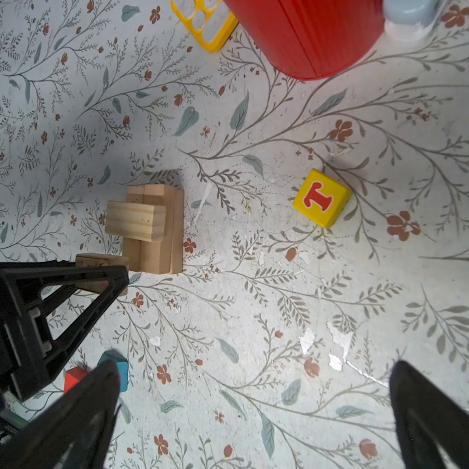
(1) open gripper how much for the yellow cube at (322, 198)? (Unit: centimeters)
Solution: 3.1 centimeters
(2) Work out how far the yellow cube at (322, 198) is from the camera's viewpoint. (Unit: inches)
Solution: 7.3 inches
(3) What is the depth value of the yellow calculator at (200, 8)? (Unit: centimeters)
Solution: 25.2 centimeters
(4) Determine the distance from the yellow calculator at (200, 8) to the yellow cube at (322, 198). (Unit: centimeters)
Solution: 20.6 centimeters
